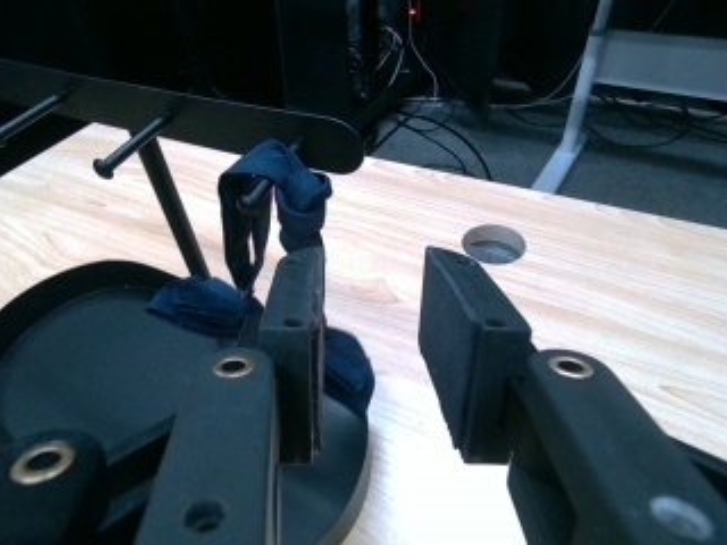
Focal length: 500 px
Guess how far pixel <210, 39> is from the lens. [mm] 1382mm
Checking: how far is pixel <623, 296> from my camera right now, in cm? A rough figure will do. 36cm
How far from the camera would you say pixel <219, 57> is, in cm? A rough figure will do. 144cm
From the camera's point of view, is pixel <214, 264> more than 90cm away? no
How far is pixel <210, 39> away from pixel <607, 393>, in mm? 1556mm
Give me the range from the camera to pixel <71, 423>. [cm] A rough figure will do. 31cm
